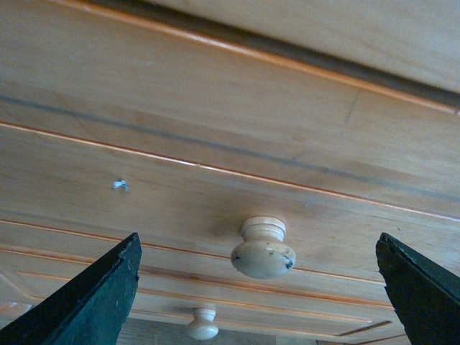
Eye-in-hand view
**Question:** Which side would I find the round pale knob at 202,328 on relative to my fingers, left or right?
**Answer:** left

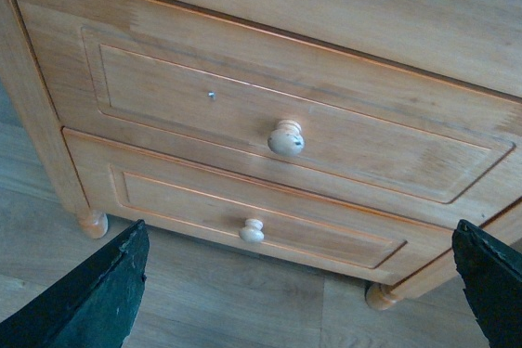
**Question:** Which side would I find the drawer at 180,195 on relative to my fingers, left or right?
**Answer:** left

